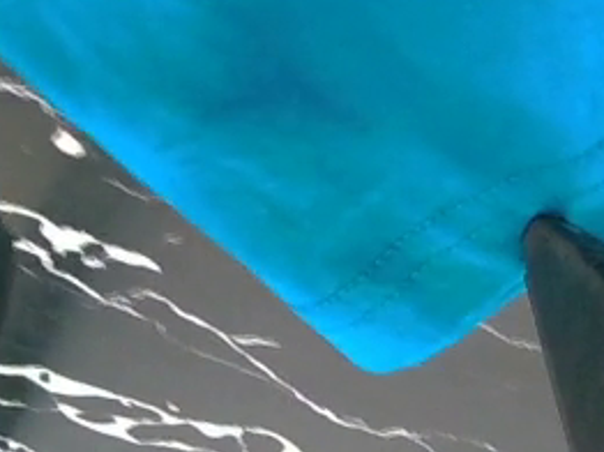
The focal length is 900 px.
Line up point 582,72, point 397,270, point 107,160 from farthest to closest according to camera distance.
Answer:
point 107,160
point 397,270
point 582,72

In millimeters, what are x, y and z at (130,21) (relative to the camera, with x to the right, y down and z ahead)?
(-24, -29, 123)

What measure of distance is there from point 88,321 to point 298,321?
5.7 centimetres

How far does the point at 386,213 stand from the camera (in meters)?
0.143

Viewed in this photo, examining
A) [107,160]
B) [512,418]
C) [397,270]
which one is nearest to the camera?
[397,270]

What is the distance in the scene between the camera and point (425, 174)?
136mm

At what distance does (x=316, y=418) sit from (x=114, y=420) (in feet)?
0.214

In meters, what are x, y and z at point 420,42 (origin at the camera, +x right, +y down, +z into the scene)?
(0.016, -0.025, 0.119)

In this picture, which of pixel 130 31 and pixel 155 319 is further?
pixel 155 319

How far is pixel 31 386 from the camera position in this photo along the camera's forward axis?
10.07 inches

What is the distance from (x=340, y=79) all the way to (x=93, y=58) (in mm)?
37

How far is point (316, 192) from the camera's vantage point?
0.142 m

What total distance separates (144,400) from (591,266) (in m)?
0.148

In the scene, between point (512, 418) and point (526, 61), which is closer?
point (526, 61)

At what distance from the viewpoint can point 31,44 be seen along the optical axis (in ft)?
0.432

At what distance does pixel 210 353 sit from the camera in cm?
21.5

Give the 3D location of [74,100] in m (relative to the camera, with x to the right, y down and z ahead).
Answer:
(-0.036, -0.020, 0.139)

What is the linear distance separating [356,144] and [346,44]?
17 millimetres

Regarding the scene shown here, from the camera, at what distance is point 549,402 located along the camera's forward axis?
19.2cm

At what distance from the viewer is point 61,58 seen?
132 millimetres

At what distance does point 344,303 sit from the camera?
160 mm

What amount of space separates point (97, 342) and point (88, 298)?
1.8cm

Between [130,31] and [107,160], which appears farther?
[107,160]
